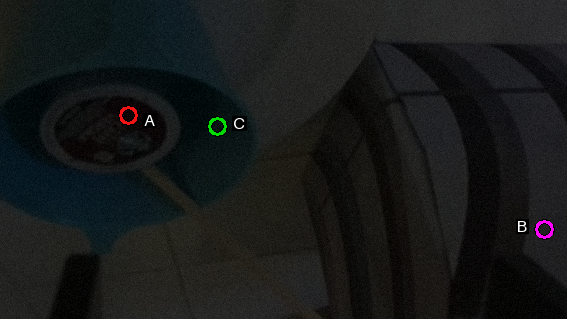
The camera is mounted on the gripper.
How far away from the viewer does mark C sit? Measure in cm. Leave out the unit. 26.8
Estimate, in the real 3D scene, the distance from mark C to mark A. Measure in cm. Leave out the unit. 3.8
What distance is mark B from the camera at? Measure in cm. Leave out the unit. 29.0
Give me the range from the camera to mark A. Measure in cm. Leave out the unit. 24.3
